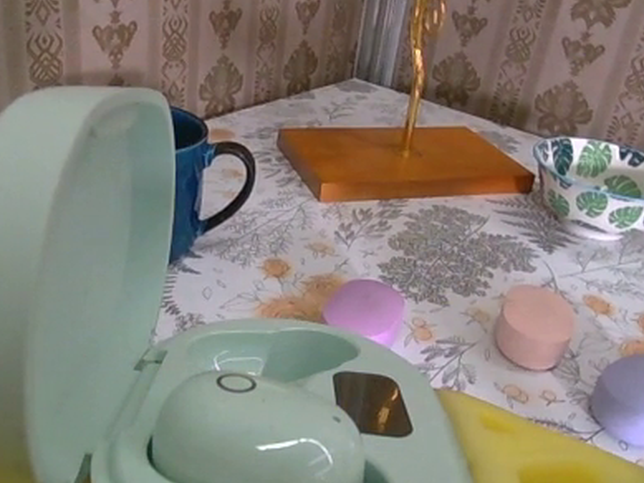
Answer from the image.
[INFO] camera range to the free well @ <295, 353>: 9.6 cm
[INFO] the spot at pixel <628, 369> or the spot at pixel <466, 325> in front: The spot at pixel <628, 369>
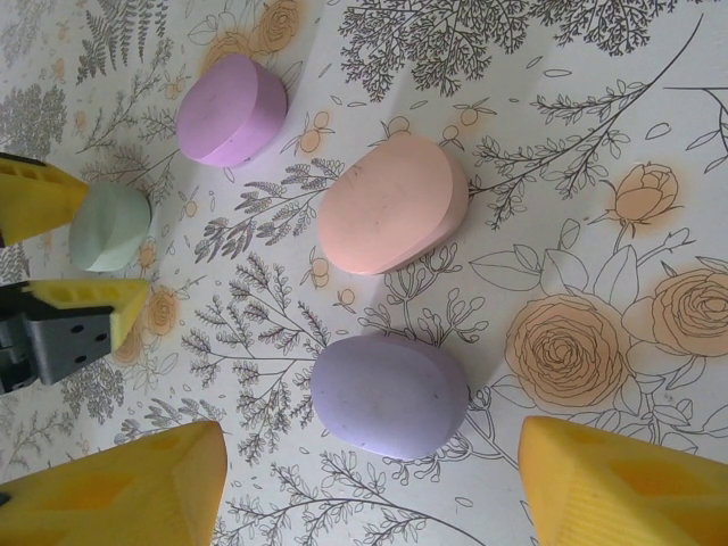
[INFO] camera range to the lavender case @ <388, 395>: 15.4 cm
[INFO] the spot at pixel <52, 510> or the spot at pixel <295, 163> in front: The spot at pixel <52, 510>
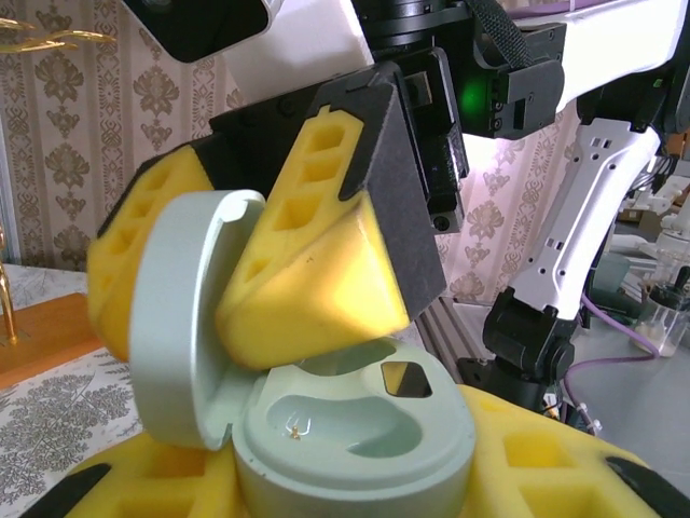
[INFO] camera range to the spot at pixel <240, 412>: 6.9 cm
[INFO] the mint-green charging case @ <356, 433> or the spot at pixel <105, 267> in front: The mint-green charging case @ <356, 433>
